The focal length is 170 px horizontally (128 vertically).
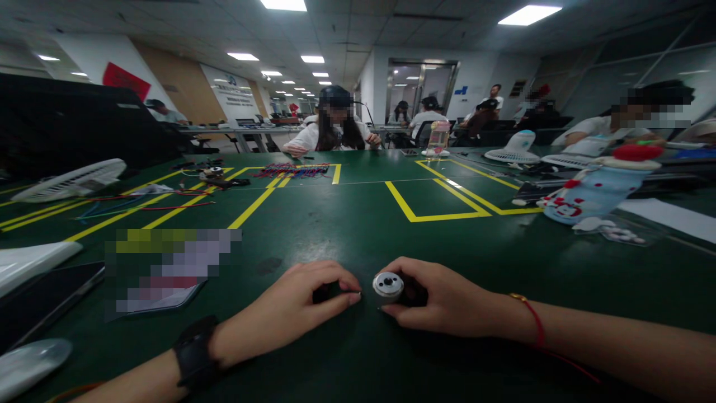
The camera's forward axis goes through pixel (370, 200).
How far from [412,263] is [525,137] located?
3.229 ft

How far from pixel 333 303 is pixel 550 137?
2.496 m

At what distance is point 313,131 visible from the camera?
1126 millimetres

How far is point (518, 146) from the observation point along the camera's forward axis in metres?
0.789

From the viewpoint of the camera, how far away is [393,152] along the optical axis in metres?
1.019

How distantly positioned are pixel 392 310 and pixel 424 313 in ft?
0.109

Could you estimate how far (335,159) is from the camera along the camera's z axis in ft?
3.801

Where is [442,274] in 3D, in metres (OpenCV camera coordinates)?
(0.077, 0.104, 0.184)

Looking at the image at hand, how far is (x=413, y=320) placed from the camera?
0.165 metres

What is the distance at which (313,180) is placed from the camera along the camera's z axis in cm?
60.6

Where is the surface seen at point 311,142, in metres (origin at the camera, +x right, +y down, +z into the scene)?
(-0.387, -0.508, 1.138)

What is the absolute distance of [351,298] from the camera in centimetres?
19.7

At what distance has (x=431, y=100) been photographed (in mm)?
2311

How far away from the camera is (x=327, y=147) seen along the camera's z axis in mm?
1127

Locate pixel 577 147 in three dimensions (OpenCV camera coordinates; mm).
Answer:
(843, -287, 701)
